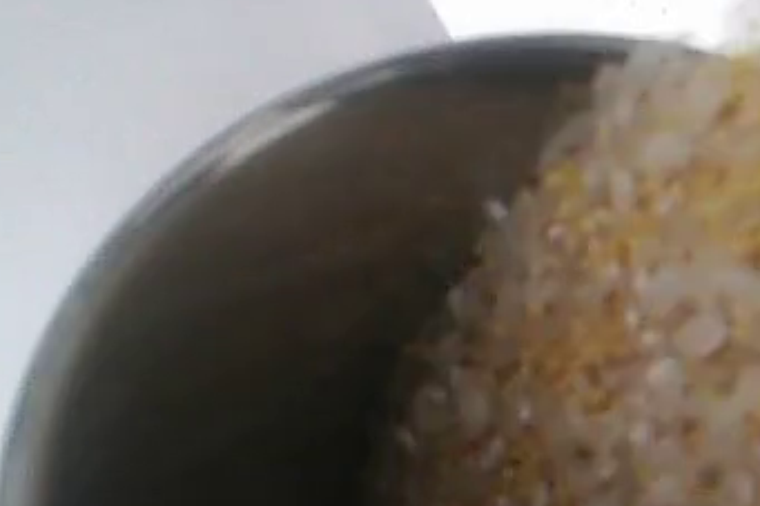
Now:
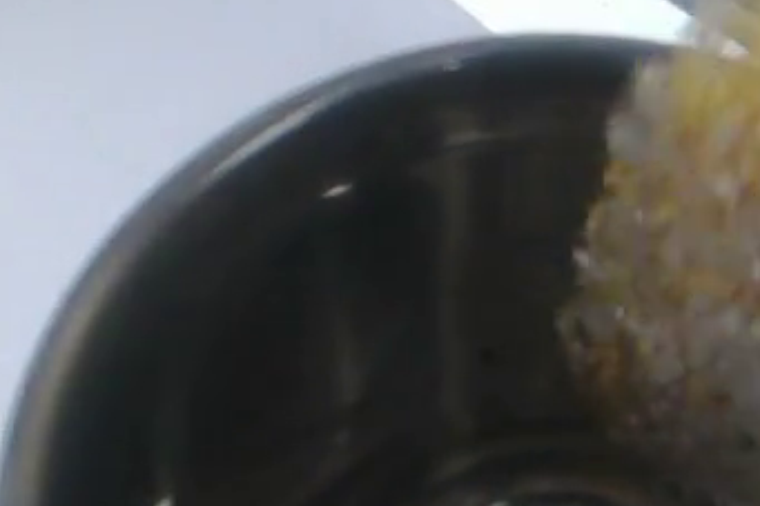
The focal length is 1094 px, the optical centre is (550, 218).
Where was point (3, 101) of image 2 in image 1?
out of view
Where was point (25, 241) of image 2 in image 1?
out of view
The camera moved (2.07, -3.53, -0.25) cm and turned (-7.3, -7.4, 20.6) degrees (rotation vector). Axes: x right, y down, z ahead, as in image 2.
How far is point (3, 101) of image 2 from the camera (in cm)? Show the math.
In image 1: out of view, so can't triangulate
Depth by eye: about 76.4 cm
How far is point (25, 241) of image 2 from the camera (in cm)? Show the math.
In image 1: out of view, so can't triangulate
Depth by eye: about 75.3 cm
